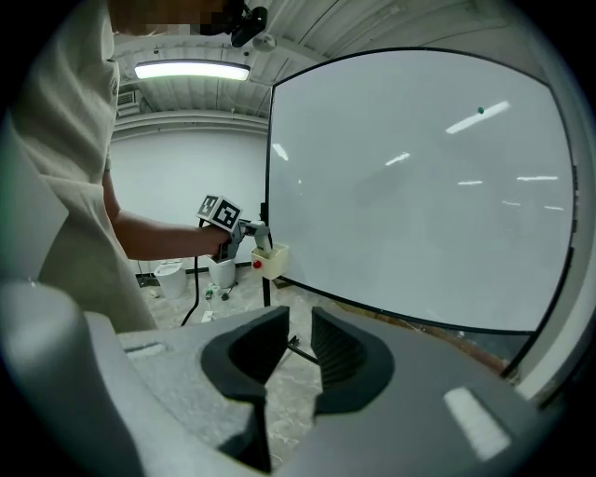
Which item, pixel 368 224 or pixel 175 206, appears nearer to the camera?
pixel 368 224

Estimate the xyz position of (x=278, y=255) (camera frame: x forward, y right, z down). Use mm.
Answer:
(511, -73, 64)

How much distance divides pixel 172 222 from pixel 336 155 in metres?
2.57

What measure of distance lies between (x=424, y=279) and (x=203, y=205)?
0.59 metres

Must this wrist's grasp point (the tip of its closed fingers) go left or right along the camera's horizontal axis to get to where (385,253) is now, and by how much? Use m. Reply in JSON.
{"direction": "right", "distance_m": 0.248}

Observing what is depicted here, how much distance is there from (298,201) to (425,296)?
1.644 ft

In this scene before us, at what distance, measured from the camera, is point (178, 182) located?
5.720 feet

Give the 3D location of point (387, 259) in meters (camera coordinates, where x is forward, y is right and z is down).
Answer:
(0.354, 0.250, 0.059)

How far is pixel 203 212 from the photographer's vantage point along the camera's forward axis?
27.8 centimetres

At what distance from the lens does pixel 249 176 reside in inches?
91.61

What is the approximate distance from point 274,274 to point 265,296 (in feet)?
0.83

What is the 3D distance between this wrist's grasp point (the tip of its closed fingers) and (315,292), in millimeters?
437

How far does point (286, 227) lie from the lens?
54.0 cm

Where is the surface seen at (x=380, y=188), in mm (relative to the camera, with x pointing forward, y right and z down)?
(337, 220, -134)

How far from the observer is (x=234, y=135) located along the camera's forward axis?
2.02 meters

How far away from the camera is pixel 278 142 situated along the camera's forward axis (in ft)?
1.62

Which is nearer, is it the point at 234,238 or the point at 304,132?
the point at 234,238

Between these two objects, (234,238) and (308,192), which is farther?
(308,192)

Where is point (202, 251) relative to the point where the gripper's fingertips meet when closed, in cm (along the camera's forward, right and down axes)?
(18.8, -22.0, -2.3)

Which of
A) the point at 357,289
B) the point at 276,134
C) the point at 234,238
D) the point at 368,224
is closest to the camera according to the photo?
the point at 234,238

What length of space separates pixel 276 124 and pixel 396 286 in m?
0.73

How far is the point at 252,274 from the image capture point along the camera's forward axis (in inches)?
90.78

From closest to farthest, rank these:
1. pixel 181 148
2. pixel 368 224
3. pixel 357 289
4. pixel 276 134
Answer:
pixel 368 224
pixel 357 289
pixel 276 134
pixel 181 148

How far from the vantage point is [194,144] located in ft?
5.68

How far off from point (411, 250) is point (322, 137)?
1.409ft

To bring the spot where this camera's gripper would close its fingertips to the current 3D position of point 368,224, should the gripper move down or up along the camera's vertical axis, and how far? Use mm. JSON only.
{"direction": "up", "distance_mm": 91}

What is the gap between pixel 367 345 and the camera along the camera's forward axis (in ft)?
0.20
